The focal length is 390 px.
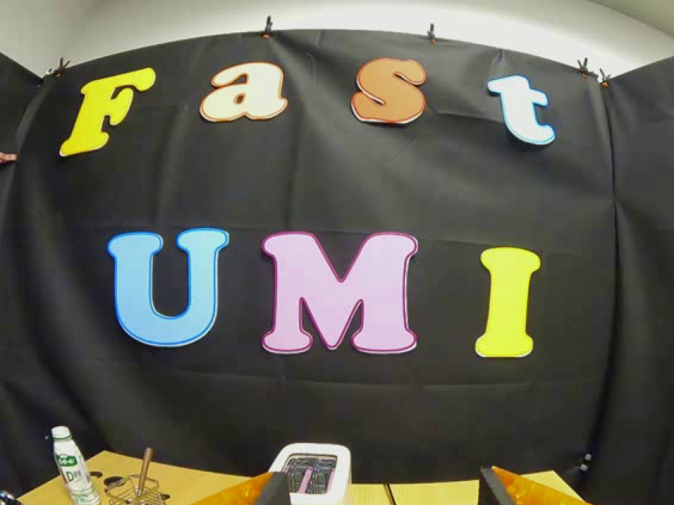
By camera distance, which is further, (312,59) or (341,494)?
(312,59)

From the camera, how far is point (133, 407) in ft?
2.76

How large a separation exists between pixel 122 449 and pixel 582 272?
1435mm

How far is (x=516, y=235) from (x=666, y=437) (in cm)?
78.8

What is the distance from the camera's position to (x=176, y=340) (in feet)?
2.94

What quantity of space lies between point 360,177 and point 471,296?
1.530 ft

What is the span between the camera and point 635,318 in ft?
2.84

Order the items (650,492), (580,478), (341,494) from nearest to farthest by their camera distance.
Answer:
(341,494) < (650,492) < (580,478)

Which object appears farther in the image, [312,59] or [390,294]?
[312,59]

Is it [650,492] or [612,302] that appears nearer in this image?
[650,492]

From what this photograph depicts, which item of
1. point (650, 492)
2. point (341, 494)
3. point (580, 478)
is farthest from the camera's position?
point (580, 478)

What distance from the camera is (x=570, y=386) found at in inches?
35.58

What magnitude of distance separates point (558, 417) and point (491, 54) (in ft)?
4.60

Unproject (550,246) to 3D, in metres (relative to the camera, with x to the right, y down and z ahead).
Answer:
(0.602, -0.036, 0.985)

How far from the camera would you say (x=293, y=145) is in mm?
1046

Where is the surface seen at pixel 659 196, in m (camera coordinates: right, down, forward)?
(0.965, -0.244, 0.872)

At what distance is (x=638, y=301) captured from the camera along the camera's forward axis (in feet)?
2.87

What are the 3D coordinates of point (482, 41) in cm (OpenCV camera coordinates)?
(51.4, -95.7, 121.1)

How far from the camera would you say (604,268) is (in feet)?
3.19

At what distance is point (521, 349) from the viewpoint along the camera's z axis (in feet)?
3.04

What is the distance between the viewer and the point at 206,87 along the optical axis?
1042 millimetres

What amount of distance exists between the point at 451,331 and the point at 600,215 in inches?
25.76

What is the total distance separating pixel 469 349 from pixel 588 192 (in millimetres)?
689
